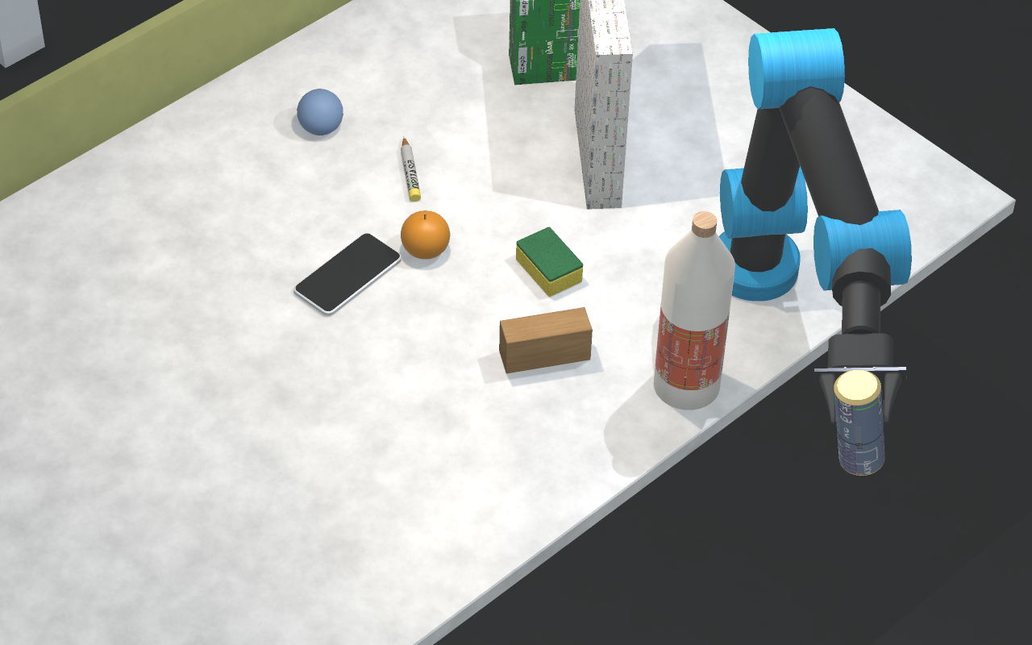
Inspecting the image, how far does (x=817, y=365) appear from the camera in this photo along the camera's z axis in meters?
4.168

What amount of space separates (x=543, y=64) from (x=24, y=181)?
76.7 cm

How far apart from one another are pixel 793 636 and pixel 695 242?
99.6cm

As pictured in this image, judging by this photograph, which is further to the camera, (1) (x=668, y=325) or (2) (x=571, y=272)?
(2) (x=571, y=272)

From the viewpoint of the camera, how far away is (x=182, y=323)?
129.63 inches

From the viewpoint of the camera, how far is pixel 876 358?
2867 millimetres

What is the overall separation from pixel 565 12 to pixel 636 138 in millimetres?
208

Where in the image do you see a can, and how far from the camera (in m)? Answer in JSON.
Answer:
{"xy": [859, 422], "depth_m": 2.780}

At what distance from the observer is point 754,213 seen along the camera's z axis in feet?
10.603

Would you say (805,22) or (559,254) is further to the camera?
(805,22)

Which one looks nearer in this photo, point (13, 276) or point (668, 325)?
point (668, 325)

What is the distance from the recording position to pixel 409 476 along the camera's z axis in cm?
312.6

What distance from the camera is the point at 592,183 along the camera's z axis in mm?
3412

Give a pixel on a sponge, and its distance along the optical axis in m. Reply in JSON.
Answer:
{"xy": [549, 261], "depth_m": 3.332}

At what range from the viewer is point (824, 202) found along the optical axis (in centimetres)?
298.6

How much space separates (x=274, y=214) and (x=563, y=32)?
50.4 centimetres

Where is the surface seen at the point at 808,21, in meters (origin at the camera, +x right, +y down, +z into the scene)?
(0.567, -0.584, 4.759)

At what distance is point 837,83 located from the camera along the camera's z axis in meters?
2.980

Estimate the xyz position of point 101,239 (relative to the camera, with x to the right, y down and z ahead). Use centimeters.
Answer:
(-57.4, -11.4, 339.3)
